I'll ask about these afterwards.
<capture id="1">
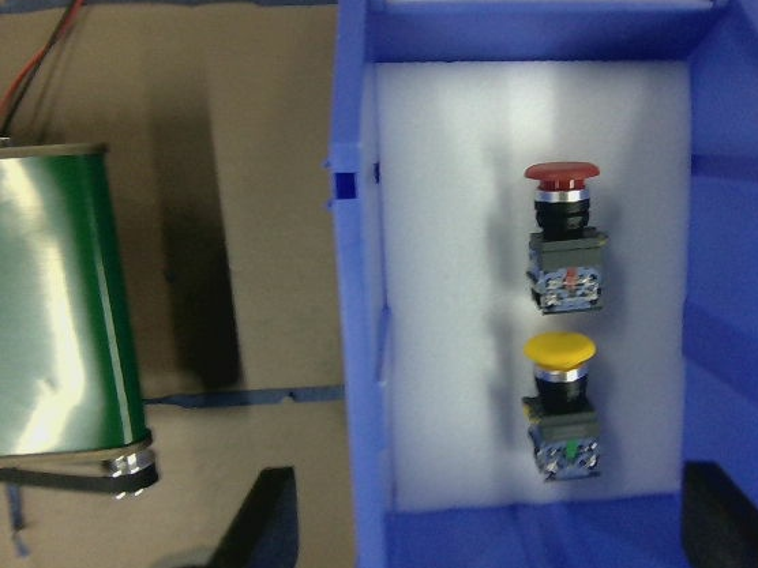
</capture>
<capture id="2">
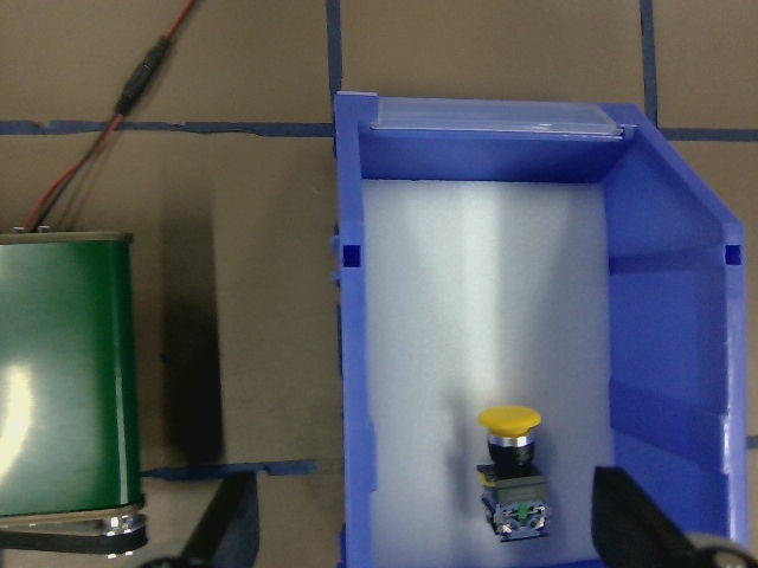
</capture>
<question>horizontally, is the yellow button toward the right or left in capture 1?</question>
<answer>Right.</answer>
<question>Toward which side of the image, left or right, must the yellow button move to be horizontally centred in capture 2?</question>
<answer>Left.</answer>
